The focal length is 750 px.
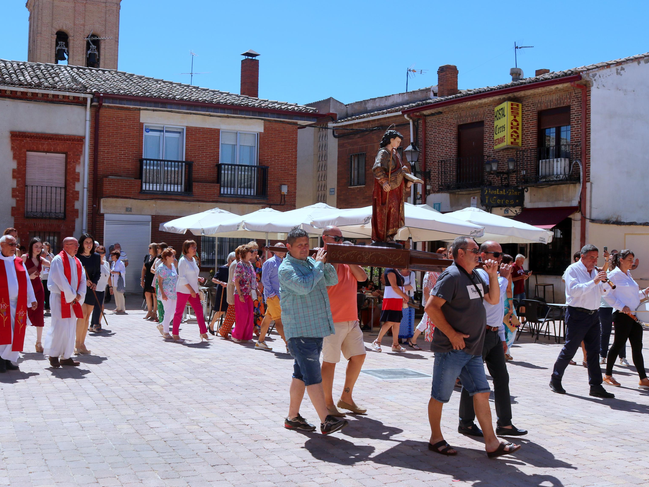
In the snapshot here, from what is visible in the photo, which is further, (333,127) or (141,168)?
(333,127)

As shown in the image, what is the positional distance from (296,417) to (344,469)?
1081 mm

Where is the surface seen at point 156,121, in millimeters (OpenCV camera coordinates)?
(-5549, -4030, 24654)

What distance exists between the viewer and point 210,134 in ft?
84.0

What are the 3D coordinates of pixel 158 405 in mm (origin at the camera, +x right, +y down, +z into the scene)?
(-1658, 1611, 7441)

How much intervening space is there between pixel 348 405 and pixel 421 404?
101 centimetres

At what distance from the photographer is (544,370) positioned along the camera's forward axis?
34.7 ft

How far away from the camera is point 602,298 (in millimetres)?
9658

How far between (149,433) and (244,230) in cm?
985

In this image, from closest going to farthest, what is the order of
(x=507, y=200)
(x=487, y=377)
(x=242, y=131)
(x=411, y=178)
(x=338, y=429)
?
1. (x=338, y=429)
2. (x=411, y=178)
3. (x=487, y=377)
4. (x=507, y=200)
5. (x=242, y=131)

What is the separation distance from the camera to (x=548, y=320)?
561 inches

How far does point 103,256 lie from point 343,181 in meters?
16.5

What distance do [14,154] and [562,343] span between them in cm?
1711

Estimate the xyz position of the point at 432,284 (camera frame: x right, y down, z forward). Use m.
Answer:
(1.60, 0.60, 11.13)

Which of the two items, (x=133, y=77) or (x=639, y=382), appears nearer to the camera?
(x=639, y=382)

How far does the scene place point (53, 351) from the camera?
31.4 feet

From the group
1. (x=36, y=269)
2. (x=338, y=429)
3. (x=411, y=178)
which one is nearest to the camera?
(x=338, y=429)

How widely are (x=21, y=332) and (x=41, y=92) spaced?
51.3 feet

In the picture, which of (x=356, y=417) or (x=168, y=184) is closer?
(x=356, y=417)

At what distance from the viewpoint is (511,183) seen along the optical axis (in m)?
22.7

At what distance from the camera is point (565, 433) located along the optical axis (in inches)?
265

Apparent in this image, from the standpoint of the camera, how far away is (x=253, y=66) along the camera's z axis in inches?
1201

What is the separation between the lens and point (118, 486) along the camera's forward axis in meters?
4.86
